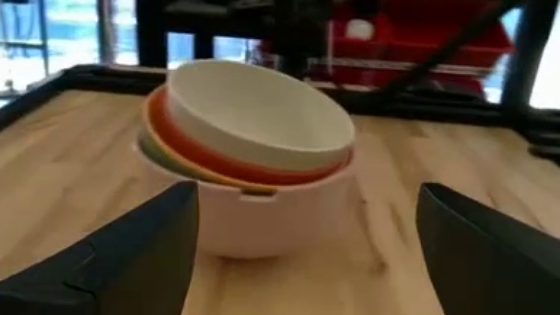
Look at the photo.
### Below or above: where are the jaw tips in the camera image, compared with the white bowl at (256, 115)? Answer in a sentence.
In the camera image, the jaw tips are below the white bowl at (256, 115).

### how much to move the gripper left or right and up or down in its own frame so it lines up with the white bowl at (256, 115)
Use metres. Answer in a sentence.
To line the gripper up with the white bowl at (256, 115) in its own frame, it should move 0.017 m left and 0.076 m down.

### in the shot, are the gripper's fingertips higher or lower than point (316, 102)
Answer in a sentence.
The gripper's fingertips are lower in the shot.

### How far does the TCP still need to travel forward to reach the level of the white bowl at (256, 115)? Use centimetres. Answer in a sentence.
In the pointing direction, the distance still to close between the jaws and the white bowl at (256, 115) is 29.6 cm.

